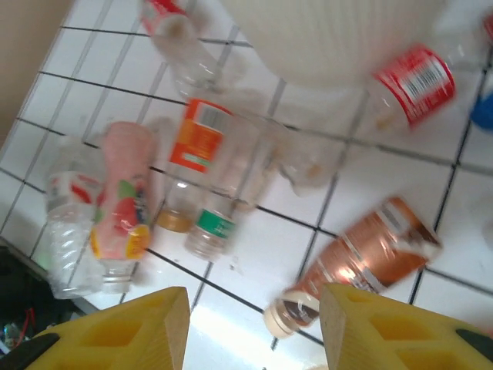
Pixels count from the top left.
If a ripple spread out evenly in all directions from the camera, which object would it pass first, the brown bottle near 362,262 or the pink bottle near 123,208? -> the brown bottle
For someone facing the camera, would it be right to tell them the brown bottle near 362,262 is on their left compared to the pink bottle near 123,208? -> yes
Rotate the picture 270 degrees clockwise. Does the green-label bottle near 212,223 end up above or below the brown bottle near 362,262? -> below
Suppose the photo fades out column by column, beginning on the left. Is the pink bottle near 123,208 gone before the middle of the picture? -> yes
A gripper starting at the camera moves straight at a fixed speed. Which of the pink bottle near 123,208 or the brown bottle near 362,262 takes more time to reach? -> the pink bottle
